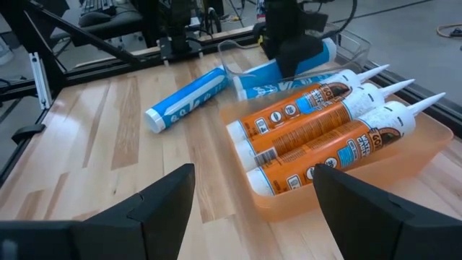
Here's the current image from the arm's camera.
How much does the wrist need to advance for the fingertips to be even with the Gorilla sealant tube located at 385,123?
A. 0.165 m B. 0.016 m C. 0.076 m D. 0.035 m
A
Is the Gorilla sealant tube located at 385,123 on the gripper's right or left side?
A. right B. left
A
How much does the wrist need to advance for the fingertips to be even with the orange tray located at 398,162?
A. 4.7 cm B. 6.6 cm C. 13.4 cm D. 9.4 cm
C
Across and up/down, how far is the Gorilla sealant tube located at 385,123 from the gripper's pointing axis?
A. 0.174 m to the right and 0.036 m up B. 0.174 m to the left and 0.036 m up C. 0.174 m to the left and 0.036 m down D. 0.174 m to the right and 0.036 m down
D
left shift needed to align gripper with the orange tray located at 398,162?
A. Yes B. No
B
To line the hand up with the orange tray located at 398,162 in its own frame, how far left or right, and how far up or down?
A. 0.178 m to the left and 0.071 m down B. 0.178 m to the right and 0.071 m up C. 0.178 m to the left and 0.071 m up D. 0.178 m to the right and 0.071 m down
D
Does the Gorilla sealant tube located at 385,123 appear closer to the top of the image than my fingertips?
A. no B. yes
B
